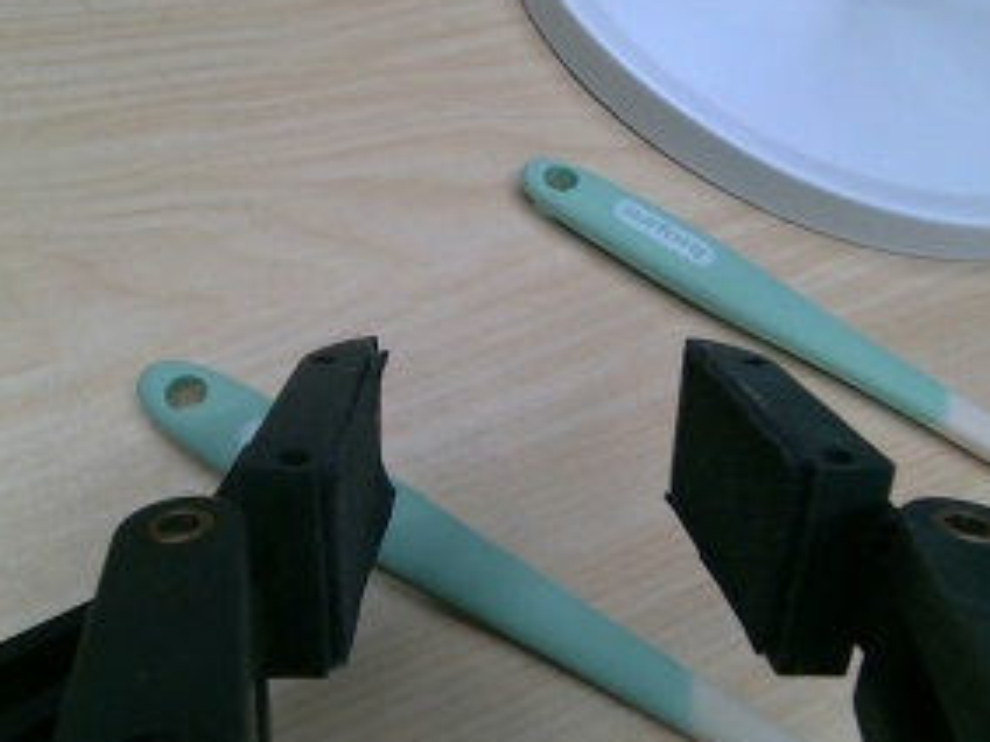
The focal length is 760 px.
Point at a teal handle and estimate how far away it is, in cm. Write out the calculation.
Location: (613, 218)
Edge pixels: (525, 168), (946, 412)
Apparent span = sqrt((946 - 525)^2 + (412 - 168)^2) = 487 px
True span: about 10.6 cm
Depth = focal length * true span / apparent span = 760 * 10.6 / 487 = 16.5 cm
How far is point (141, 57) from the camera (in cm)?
17.4
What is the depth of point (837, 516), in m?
0.078
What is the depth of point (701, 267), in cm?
16.5
